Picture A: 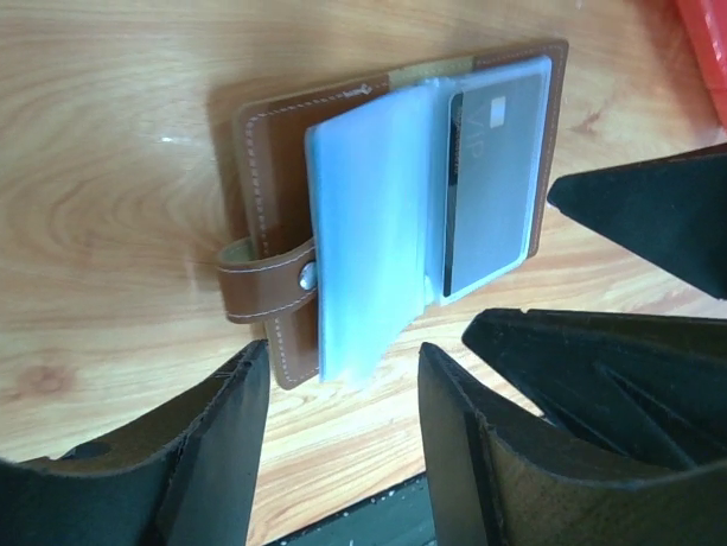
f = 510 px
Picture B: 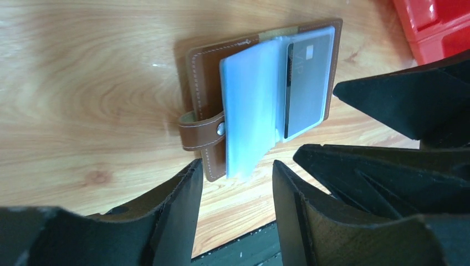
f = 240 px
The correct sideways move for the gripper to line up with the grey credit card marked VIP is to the right.
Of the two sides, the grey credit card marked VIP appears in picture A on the right.
